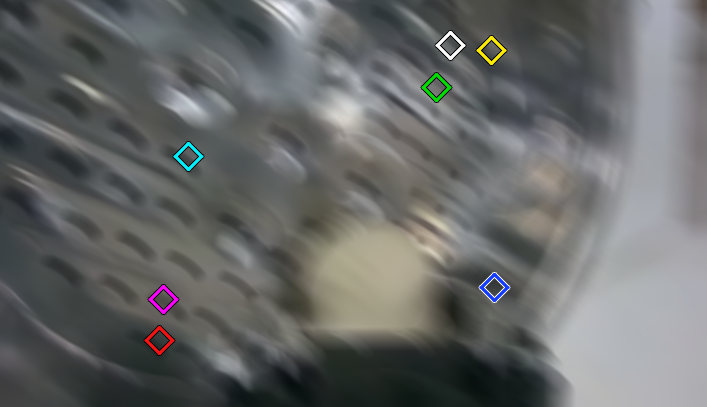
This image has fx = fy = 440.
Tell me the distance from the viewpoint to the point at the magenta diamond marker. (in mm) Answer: 211 millimetres
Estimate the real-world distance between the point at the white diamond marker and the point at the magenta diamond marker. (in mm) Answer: 201 millimetres
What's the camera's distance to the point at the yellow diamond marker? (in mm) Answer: 246 millimetres
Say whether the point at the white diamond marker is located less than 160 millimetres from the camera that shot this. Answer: no
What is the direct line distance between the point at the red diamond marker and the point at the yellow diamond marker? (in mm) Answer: 236 millimetres
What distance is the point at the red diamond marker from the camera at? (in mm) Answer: 215 millimetres
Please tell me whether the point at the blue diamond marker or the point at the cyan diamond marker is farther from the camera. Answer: the point at the blue diamond marker
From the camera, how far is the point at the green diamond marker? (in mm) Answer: 244 millimetres
